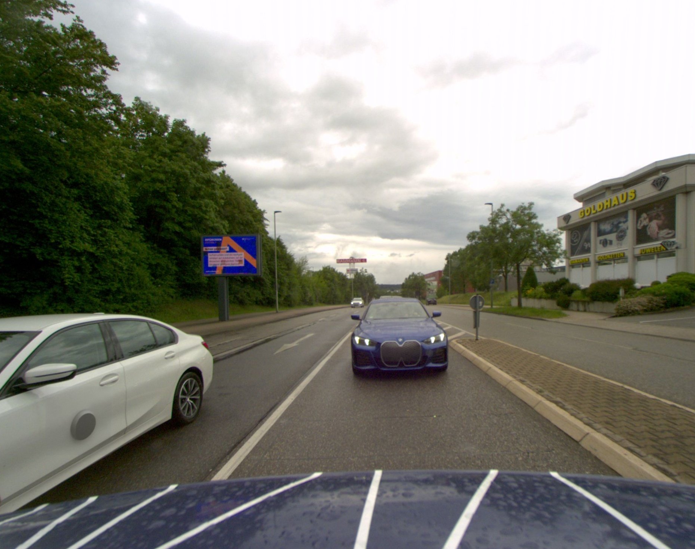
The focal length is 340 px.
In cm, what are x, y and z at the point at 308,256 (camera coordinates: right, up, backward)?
(-641, 288, -6043)

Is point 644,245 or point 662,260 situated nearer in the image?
point 662,260

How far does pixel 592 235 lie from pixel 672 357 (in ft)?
108

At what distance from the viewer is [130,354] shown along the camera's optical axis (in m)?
4.38

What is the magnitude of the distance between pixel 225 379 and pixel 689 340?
565 inches

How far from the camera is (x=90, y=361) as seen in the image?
10.7ft

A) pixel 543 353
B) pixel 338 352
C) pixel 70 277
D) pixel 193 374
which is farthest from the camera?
pixel 70 277

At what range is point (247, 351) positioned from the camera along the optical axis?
1129cm

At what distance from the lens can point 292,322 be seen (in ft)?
76.9

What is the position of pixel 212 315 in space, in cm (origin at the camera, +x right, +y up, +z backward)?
(-1114, -356, -2966)

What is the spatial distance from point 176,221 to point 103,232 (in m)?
11.4

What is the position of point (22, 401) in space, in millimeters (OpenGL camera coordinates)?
(-2177, -869, -2473)

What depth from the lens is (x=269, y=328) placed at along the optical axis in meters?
19.3

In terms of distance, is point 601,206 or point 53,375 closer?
point 53,375

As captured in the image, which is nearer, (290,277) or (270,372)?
(270,372)

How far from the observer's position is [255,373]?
781cm

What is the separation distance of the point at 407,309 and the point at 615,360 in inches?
200

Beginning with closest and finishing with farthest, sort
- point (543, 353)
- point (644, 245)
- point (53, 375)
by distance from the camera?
point (53, 375), point (543, 353), point (644, 245)

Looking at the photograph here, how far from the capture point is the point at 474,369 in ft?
22.2

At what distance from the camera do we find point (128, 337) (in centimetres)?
386

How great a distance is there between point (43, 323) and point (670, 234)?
40.5 metres

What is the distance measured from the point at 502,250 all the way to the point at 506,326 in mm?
11180

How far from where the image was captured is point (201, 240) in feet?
89.1
